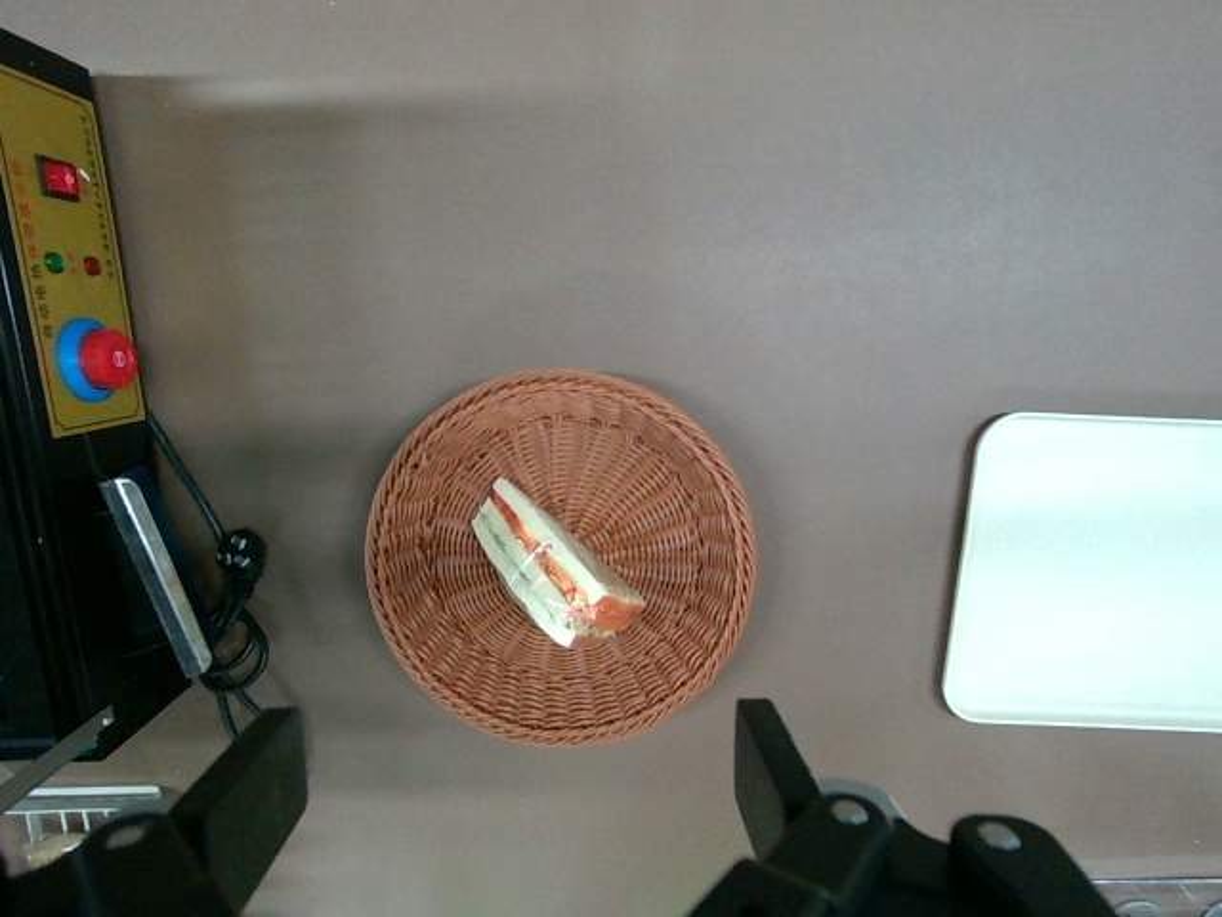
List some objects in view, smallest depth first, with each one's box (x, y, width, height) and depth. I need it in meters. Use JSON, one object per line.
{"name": "black control box", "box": [0, 31, 189, 729], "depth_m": 0.501}
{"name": "wrapped sandwich", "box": [472, 478, 171, 170], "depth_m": 0.502}
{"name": "brown wicker basket", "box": [365, 371, 391, 374], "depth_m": 0.587}
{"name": "white tray", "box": [943, 413, 279, 319], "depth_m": 0.610}

